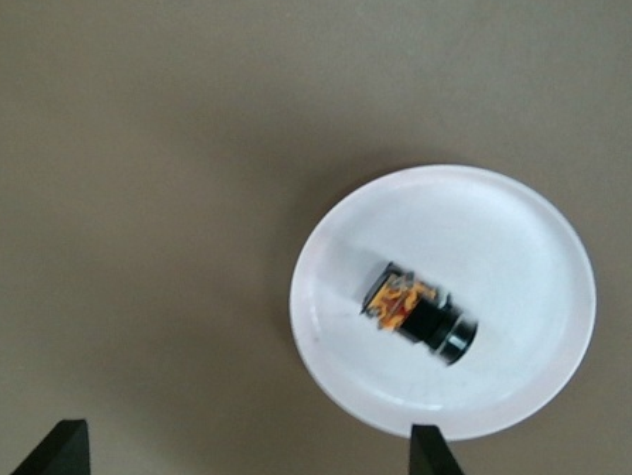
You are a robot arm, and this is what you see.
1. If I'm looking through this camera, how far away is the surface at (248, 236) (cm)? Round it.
Approx. 37 centimetres
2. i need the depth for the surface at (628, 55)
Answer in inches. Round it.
Approx. 12 inches
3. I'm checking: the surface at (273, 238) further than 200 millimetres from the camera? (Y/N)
Y
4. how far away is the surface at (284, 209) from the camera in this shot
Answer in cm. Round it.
Approx. 36 centimetres
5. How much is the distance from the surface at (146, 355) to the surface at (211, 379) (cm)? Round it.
Approx. 5 centimetres
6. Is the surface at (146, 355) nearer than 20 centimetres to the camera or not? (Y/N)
N
